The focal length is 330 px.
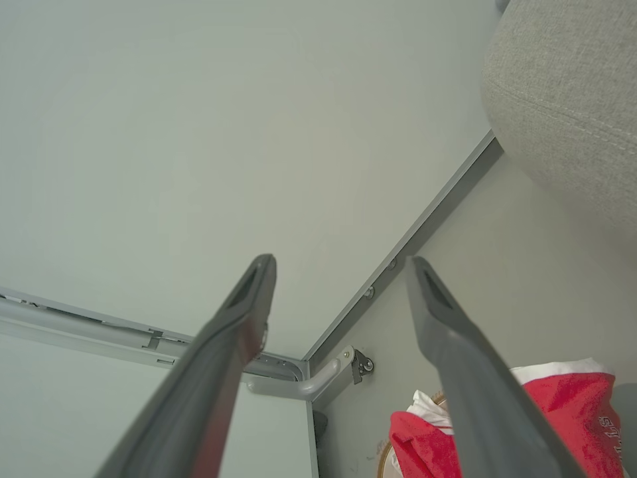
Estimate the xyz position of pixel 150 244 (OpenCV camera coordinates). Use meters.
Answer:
(-0.350, 0.012, 0.687)

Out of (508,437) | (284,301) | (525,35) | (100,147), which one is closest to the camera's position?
(508,437)

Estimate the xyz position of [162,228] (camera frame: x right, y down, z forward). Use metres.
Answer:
(-0.317, -0.021, 0.670)

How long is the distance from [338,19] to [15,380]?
83.4 centimetres

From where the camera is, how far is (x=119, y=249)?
684mm

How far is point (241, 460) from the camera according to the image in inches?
26.19

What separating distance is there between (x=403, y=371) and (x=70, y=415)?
25.31 inches

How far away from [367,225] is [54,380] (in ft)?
2.24

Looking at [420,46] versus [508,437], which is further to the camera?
[420,46]

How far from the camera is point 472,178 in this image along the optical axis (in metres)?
0.72

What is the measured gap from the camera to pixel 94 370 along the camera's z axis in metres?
0.66

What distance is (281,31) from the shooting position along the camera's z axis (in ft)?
1.64

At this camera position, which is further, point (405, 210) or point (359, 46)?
point (405, 210)

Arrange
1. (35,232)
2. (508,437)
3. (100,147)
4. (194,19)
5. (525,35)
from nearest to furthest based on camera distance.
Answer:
(508,437), (525,35), (194,19), (100,147), (35,232)

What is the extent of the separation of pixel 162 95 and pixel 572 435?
2.199 ft

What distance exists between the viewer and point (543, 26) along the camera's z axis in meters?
0.24

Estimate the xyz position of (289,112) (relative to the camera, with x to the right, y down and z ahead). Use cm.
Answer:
(-5.0, -22.1, 57.1)

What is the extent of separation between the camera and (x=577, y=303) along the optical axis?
44.9 centimetres

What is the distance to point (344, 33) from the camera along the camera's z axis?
1.674 ft

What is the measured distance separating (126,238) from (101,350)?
247mm

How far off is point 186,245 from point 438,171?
550 mm

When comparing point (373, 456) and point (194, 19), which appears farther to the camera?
point (373, 456)

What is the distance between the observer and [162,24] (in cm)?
47.7
